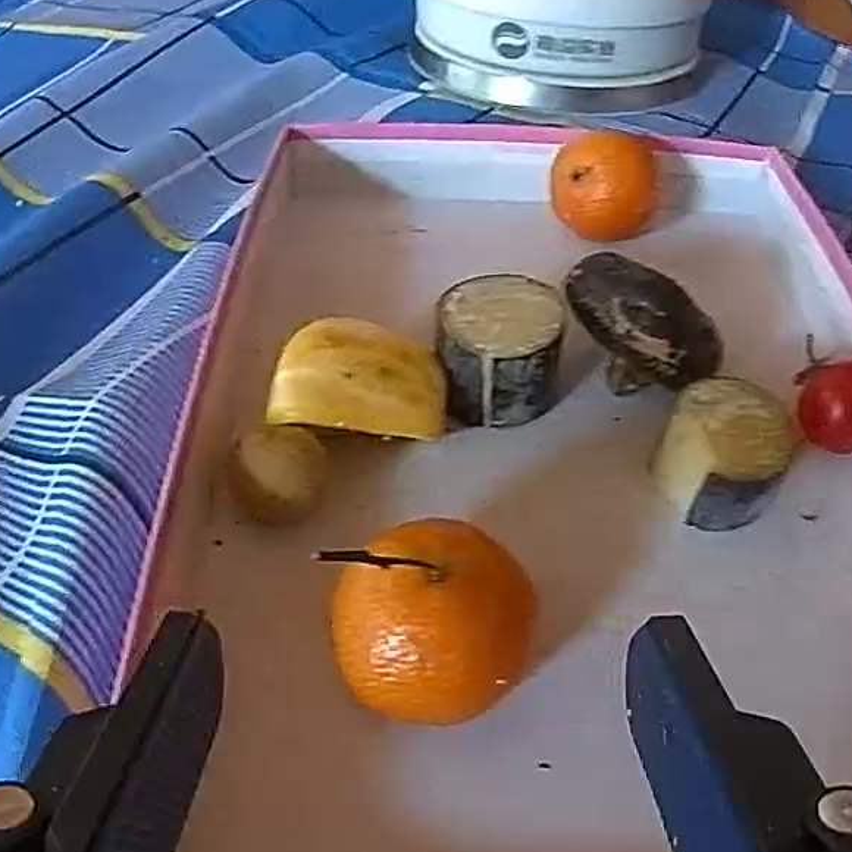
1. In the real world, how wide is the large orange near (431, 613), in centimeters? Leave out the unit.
3.9
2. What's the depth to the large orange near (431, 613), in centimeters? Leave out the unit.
16.1
